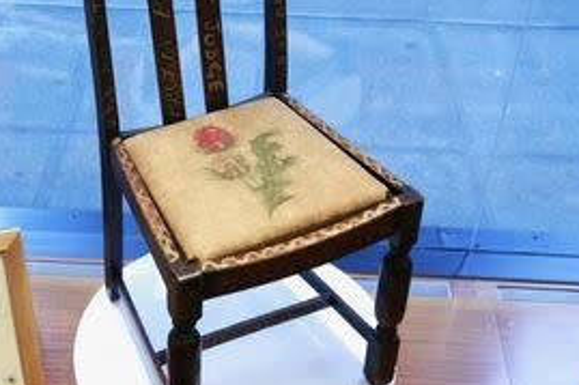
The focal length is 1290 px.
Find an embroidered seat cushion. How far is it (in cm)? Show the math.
Position in the image: (248, 179)
Edge pixels: (140, 175), (384, 186)
Apparent size = √((384 − 140)² + (186 − 175)²) = 244 px
Physical size ≈ 41.6 cm
Depth = focal length × physical size / apparent size = 1290 × 41.6 / 244 = 219.9 cm
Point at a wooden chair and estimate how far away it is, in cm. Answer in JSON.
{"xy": [229, 151], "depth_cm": 226.9}
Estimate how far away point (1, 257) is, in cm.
240.0
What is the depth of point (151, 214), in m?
2.16
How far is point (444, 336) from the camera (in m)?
2.76
